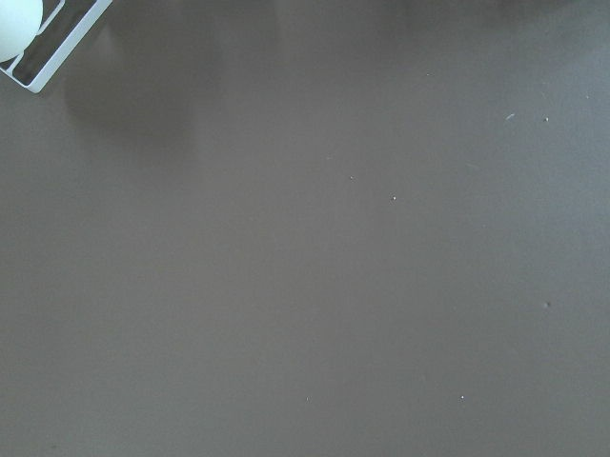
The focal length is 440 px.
Compute the depth of the point at (219, 387) in camera coordinates. Use a full sentence.
In camera coordinates, the point at (219, 387) has a depth of 38.1 cm.
Find the depth of the point at (367, 296). Use a full sentence.
The point at (367, 296) has a depth from the camera of 38.4 cm.
So how far away from us is the point at (293, 97) in this picture? Use a full sentence.
From where the picture was taken, the point at (293, 97) is about 39.4 cm away.
what's the real distance the point at (116, 341) to the point at (219, 387)
Use a full sentence.
Measured point to point, the point at (116, 341) and the point at (219, 387) are 9.8 cm apart.
